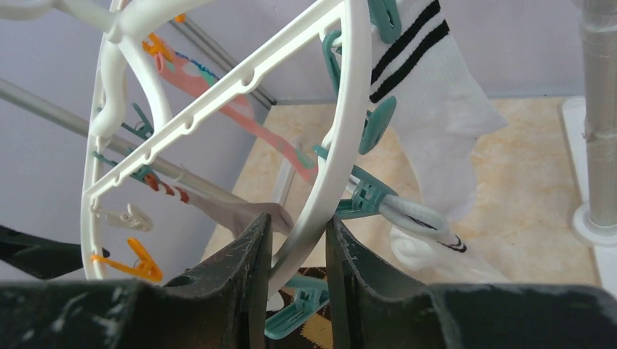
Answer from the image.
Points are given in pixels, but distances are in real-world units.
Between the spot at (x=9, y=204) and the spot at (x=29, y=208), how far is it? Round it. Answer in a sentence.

The distance separating the spot at (x=29, y=208) and the spot at (x=9, y=204) is roughly 3 centimetres.

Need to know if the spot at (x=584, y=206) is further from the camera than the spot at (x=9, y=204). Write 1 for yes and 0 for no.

0

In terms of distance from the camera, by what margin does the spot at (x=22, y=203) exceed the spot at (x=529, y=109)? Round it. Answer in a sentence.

From the camera, the spot at (x=22, y=203) is more distant than the spot at (x=529, y=109) by 7 centimetres.

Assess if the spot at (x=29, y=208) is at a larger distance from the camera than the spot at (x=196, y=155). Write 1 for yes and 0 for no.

0

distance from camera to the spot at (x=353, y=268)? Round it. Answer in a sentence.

The distance between the lens and the spot at (x=353, y=268) is 8 centimetres.

